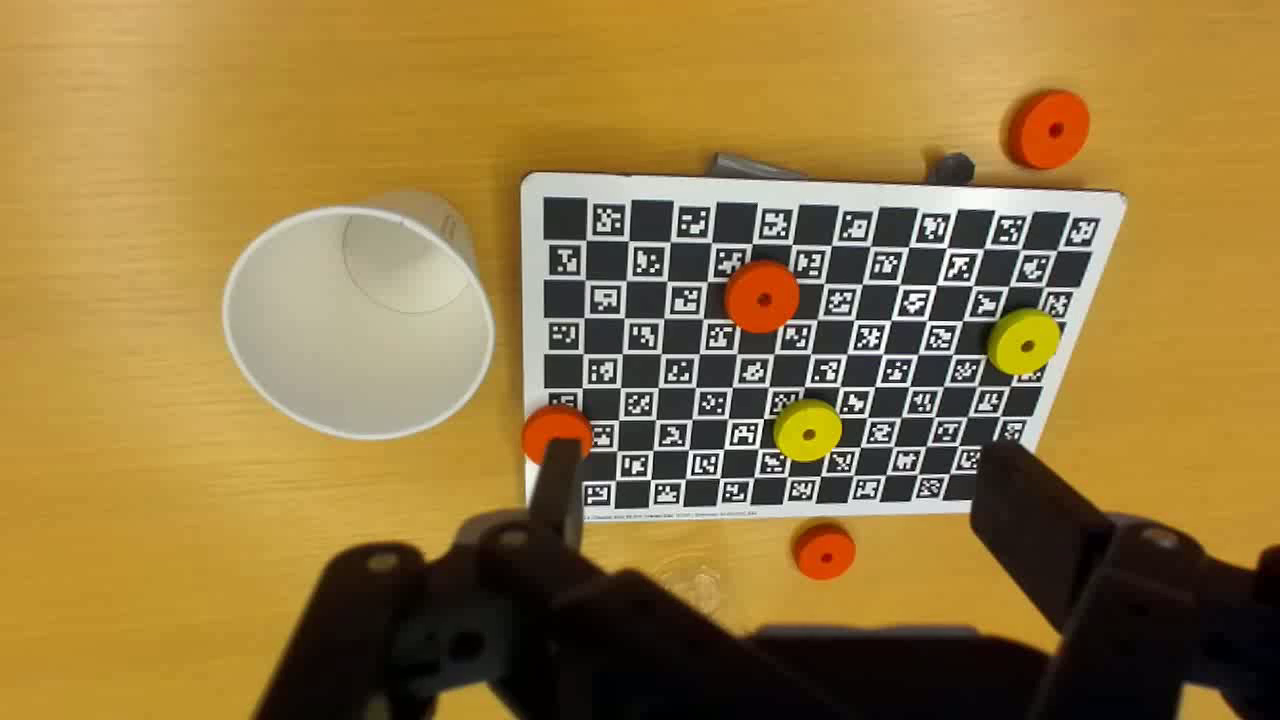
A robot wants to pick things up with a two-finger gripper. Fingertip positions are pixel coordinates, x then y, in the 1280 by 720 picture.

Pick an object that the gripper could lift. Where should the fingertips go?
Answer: [[710, 324], [808, 260]]

